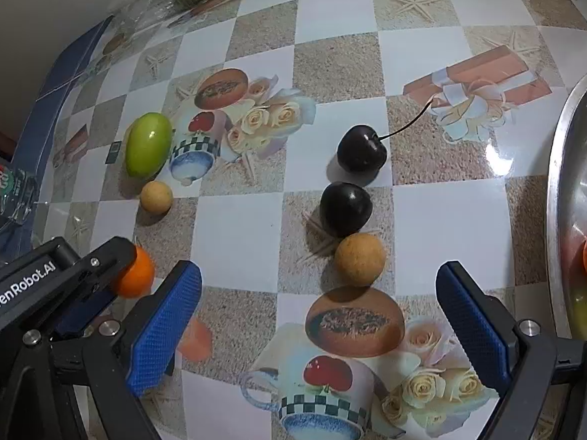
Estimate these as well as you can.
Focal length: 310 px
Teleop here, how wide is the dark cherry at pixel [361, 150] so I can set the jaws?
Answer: 2.6 cm
